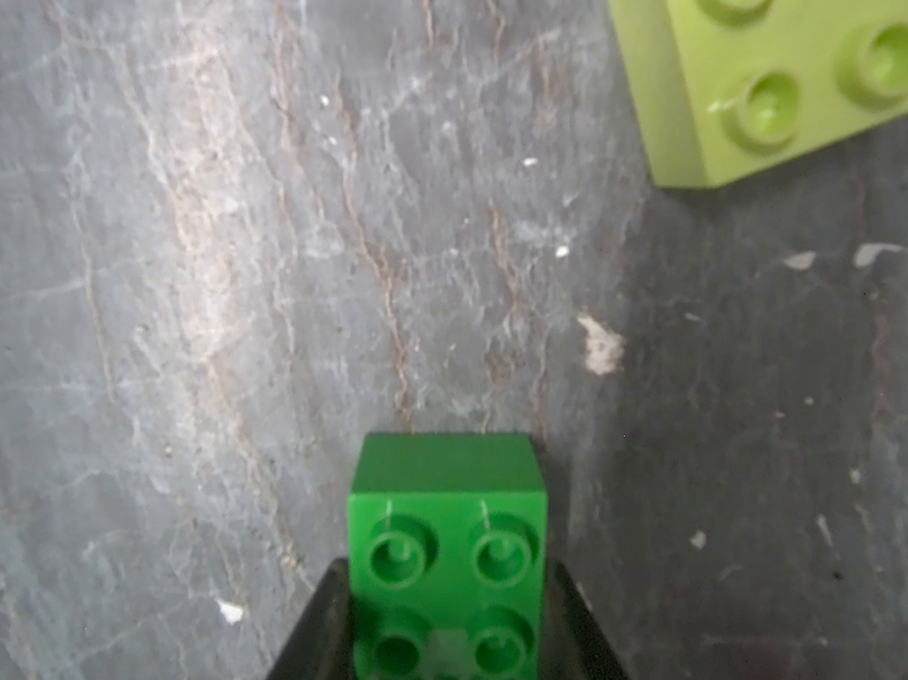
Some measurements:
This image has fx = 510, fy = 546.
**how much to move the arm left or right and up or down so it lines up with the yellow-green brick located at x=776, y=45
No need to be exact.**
right by 4 cm, up by 9 cm

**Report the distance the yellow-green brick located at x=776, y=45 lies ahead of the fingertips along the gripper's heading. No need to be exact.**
1 cm

